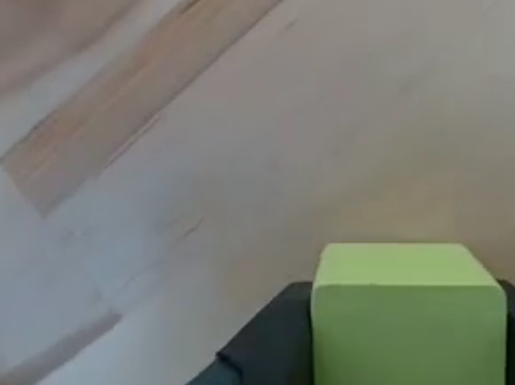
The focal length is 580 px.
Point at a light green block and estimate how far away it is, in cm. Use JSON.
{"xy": [409, 302], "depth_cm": 8.6}
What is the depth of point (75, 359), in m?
0.127
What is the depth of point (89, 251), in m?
0.124
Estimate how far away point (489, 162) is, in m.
0.114
